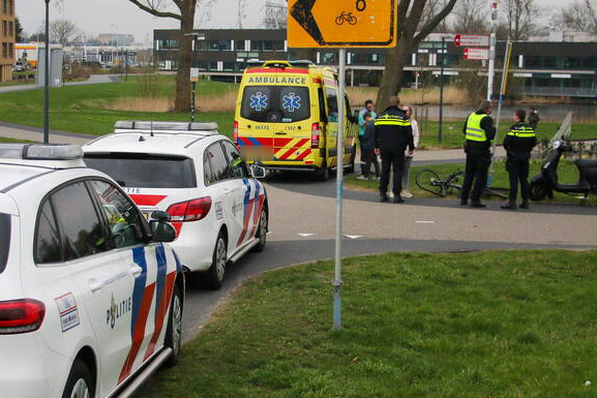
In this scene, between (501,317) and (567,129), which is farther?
(567,129)

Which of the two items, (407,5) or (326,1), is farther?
(407,5)

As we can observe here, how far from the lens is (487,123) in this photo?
1662cm

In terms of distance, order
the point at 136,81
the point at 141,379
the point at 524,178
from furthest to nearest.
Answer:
the point at 136,81 > the point at 524,178 > the point at 141,379

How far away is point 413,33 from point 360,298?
2819 cm

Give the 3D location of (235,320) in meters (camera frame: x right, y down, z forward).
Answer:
(-0.56, 1.08, 8.10)

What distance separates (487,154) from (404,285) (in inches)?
322

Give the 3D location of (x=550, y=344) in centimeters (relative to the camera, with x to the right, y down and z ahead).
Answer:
(191, 111, 714)

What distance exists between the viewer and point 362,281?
9802mm

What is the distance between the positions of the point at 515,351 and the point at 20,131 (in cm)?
2979

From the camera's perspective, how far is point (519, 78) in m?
74.7

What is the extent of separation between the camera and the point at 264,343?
7.25 meters

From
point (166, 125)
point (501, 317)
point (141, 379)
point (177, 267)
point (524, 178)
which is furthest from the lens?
point (524, 178)

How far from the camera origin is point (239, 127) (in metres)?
21.8

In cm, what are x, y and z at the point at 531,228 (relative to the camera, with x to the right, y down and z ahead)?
(373, 48, 1507)

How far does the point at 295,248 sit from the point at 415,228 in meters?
2.90

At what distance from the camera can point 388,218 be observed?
1595 centimetres

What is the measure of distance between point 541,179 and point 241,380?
1352 cm

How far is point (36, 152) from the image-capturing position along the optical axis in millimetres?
5338

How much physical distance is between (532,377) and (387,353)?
1.13 metres

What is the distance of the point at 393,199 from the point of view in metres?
18.4

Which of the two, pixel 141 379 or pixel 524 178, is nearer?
pixel 141 379

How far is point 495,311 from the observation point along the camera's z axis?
831 cm
